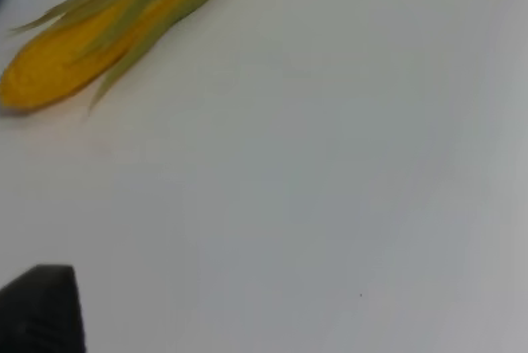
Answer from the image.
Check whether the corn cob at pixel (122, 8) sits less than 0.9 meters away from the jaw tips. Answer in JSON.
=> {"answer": true}
